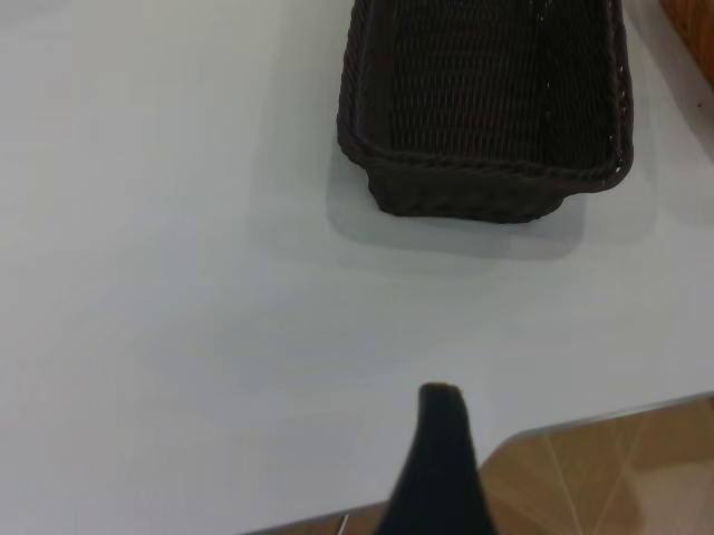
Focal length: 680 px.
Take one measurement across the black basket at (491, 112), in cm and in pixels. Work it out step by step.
Real size ≈ 20.3 cm
Opposite edges: (338, 112), (633, 112)
Size in pixels = 633 - 338 = 295 px
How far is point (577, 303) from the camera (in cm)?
51.2
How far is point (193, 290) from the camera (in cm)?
51.5
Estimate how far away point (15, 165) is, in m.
0.57
